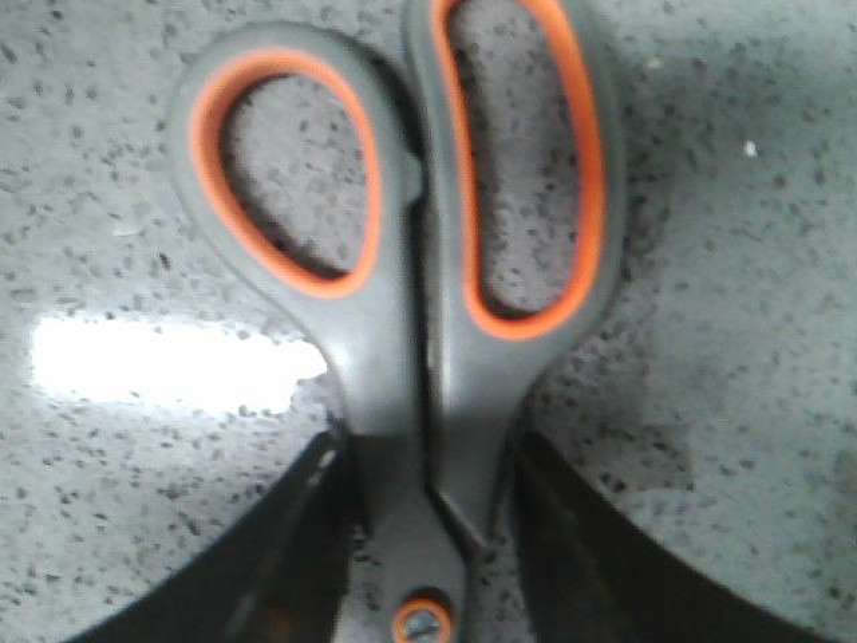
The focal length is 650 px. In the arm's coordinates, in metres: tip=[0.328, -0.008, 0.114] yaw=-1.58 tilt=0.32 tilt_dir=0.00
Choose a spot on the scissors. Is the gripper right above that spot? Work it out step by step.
Scissors: at (435, 385)
Going straight down, the gripper lands at: (437, 485)
Error right in the image ≈ 0.001 m
Error up in the image ≈ 0.019 m
Image right, in the arm's axes = (cos(yaw), sin(yaw)) = (cos(-1.58), sin(-1.58)) = (-0.009, -1.000)
Image up, in the arm's axes = (-sin(yaw), cos(yaw)) = (1.000, -0.009)
Move = error right · image right + error up · image up = 0.001 · (-0.009, -1.000) + 0.019 · (1.000, -0.009) = (0.019, -0.001) m
New position = tip + move = (0.328, -0.008) + (0.019, -0.001) = (0.347, -0.009) m
Distance to move = √(0.019² + (-0.001)²) = 0.019 m
Lined up (within 0.02 m)? 0.019 < 0.02, so yes
